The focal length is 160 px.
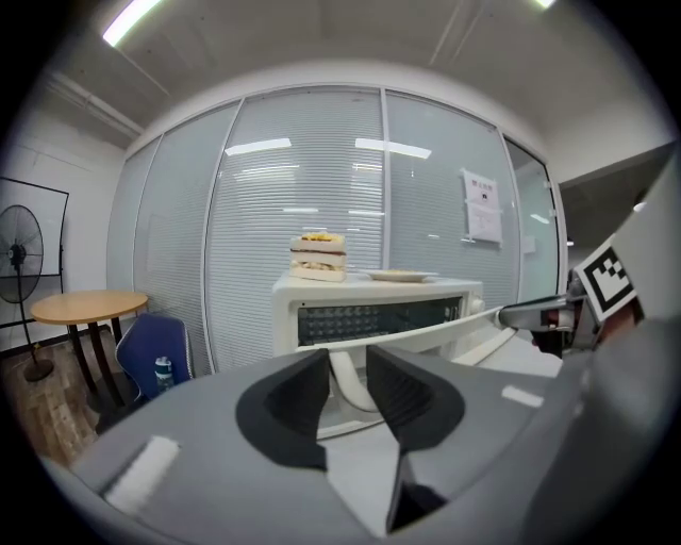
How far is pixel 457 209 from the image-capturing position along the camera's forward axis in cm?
80.5

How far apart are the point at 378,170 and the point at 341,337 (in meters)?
0.856

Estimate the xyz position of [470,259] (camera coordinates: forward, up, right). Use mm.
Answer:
(814, 66, 777)

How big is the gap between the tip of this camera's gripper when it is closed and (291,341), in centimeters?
8.9

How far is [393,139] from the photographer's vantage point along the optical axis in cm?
79.2

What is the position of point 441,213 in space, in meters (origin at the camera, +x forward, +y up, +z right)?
(0.807, 0.327, 0.568)

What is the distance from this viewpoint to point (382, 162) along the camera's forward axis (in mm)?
794

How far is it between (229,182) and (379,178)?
35.74 inches

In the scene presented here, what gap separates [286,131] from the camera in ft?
2.595

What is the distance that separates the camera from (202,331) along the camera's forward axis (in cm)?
82.3

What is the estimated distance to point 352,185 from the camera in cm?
80.0

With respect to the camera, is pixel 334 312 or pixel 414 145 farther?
pixel 414 145

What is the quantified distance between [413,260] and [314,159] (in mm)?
793

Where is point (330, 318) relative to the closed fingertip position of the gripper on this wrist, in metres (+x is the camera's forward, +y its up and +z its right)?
(0.323, -0.083, -0.041)

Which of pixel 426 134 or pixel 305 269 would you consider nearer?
pixel 305 269

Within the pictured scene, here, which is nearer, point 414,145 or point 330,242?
point 330,242

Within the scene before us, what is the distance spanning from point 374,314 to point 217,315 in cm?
94.8

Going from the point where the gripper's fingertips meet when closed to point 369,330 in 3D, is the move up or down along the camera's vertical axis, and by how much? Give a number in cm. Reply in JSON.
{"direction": "down", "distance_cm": 13.7}

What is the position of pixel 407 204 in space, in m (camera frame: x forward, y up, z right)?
(0.807, 0.359, 0.355)

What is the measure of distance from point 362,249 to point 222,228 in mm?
826

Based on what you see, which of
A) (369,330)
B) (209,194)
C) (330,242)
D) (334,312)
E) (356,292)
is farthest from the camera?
(209,194)

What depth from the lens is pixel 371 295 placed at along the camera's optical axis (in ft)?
0.637

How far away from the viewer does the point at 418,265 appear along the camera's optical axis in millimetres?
818

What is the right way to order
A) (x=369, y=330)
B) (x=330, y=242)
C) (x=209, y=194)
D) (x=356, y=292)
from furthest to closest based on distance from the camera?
(x=209, y=194), (x=369, y=330), (x=330, y=242), (x=356, y=292)

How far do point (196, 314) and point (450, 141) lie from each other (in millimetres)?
2071

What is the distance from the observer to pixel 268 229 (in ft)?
2.648

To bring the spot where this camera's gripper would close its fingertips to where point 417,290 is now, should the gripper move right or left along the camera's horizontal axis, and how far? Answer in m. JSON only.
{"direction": "right", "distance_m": 0.101}
